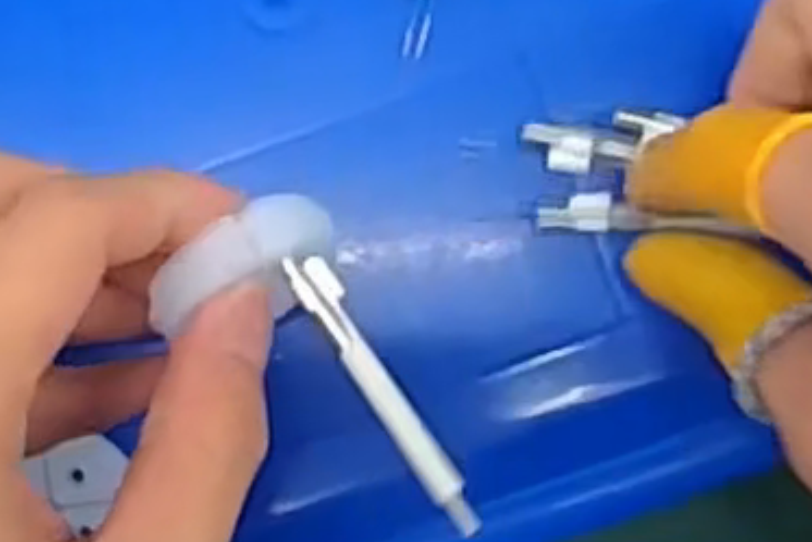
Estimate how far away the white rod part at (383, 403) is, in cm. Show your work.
Opposite edges: (299, 260), (469, 536)
Physical span ≈ 5.6 cm
Span in pixels = √((469 - 299)² + (536 - 260)²) = 324 px
Focal length ≈ 1400 px
Distance from the camera = focal length × physical span / span in pixels = 1400 × 5.6 / 324 = 24.2 cm
